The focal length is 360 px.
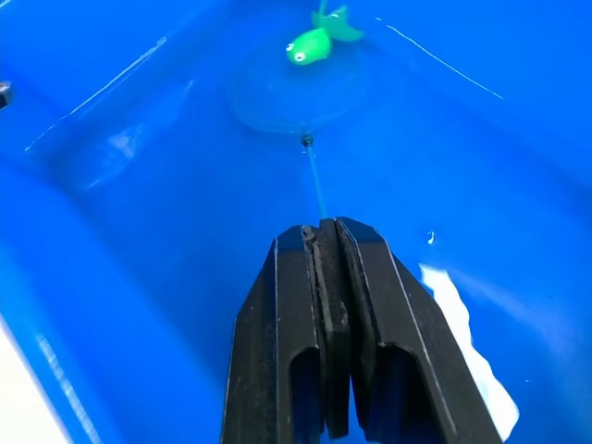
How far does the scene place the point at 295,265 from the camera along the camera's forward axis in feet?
0.224

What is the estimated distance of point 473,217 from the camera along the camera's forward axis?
0.525ft

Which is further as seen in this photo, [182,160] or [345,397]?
[182,160]

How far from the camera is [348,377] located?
63mm

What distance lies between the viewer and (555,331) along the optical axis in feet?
0.460

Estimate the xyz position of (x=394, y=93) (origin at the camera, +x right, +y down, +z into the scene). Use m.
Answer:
(0.048, -0.062, 0.184)

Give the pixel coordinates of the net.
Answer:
(291, 93)

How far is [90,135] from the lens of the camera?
0.190 metres

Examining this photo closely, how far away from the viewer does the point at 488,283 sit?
14.9cm

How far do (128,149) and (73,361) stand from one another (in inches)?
4.99

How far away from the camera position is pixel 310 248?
0.249 feet

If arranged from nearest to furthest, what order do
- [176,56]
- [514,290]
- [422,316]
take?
[422,316]
[514,290]
[176,56]

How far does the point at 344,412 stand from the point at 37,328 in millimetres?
77

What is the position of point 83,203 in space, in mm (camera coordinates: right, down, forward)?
(-105, -7, 176)

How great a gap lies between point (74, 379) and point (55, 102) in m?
0.145

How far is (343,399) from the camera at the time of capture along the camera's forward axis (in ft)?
0.210

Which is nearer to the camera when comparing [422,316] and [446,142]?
[422,316]

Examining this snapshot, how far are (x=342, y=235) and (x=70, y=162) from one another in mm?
168
